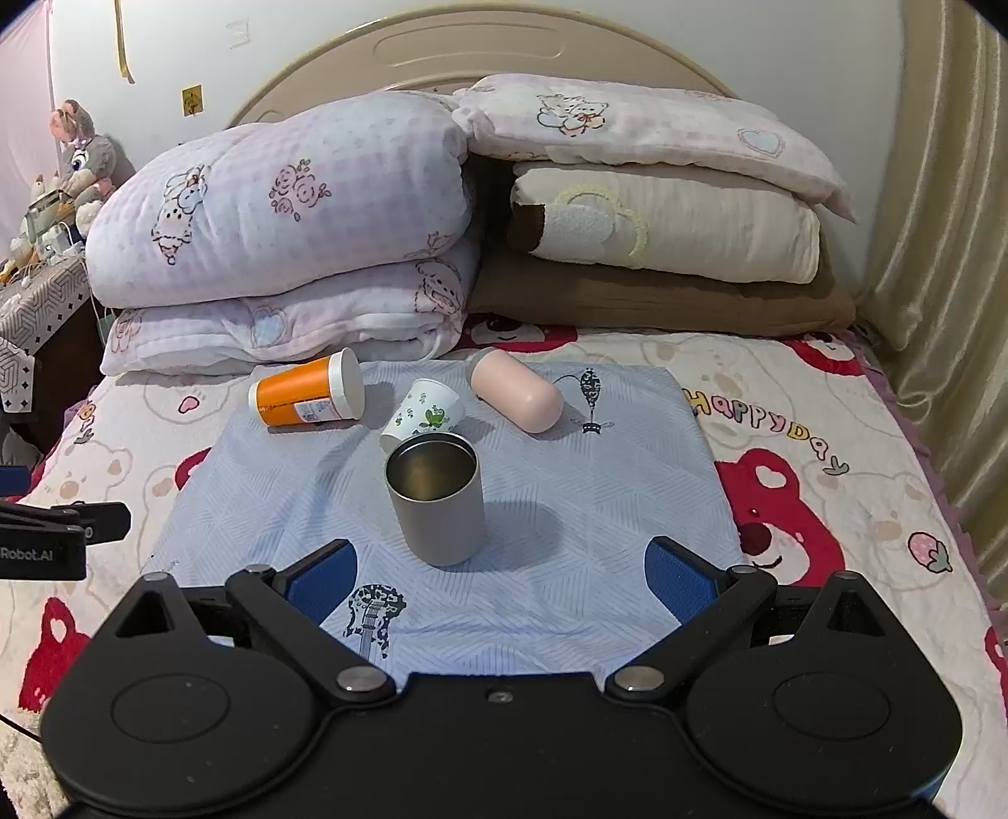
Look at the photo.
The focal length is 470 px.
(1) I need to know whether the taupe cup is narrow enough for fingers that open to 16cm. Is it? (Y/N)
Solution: Y
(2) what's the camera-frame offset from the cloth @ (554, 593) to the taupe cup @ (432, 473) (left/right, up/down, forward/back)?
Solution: 10.2cm to the left, 10.5cm up, 0.8cm back
